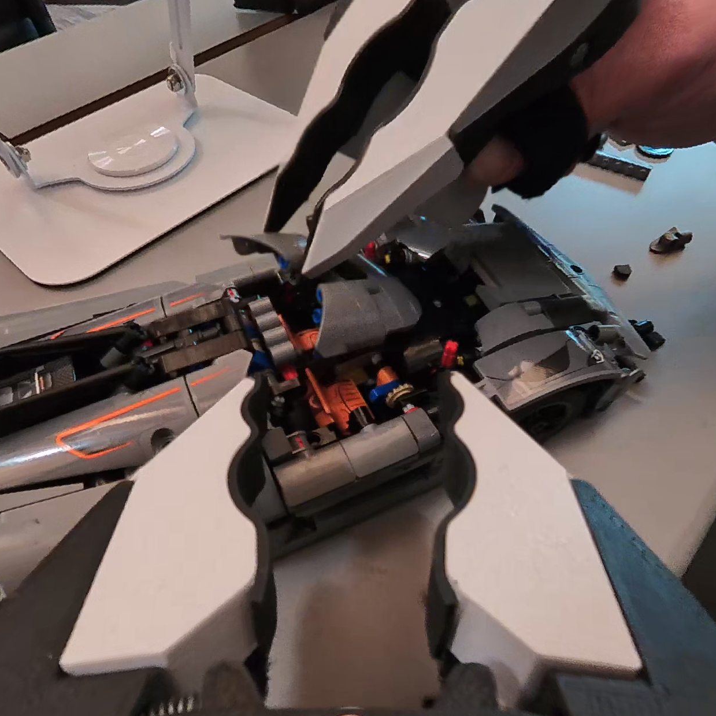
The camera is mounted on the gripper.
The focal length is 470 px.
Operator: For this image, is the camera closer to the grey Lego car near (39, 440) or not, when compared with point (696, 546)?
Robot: Yes
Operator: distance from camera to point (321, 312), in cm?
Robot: Around 16.6 cm
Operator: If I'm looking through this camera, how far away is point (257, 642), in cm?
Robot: Around 7.0 cm
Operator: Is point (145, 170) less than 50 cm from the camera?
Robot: Yes
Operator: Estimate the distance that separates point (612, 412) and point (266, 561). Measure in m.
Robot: Around 0.198 m
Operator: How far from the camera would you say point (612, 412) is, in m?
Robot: Around 0.217 m
